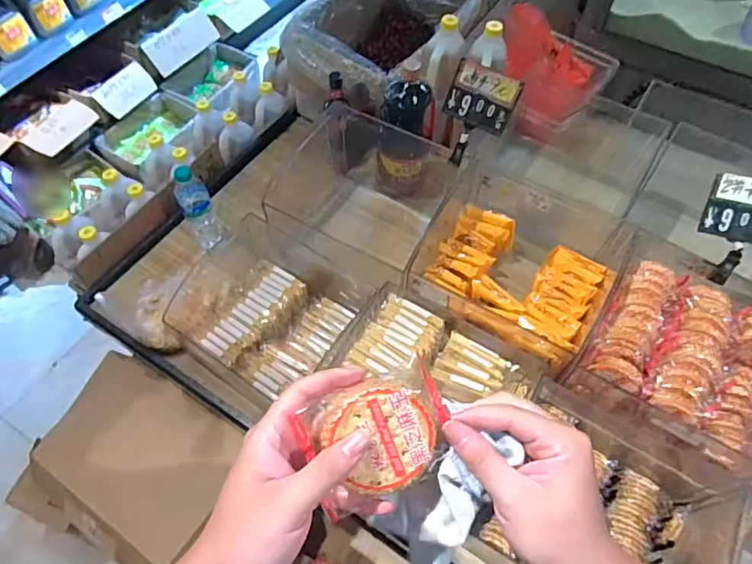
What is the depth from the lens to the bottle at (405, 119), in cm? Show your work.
Edges: (412, 58), (397, 195)
Physical span across the view ≈ 28.1 cm
Span in pixels = √((412 - 397)² + (195 - 58)²) = 138 px
Focal length ≈ 500 px
Distance = focal length × physical span / span in pixels = 500 × 28.1 / 138 = 101.8 cm
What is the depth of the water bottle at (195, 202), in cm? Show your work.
Edges: (178, 166), (215, 245)
Physical span across the view ≈ 18.3 cm
Span in pixels = √((215 - 178)² + (245 - 166)²) = 87 px
Distance = focal length × physical span / span in pixels = 500 × 18.3 / 87 = 105.2 cm
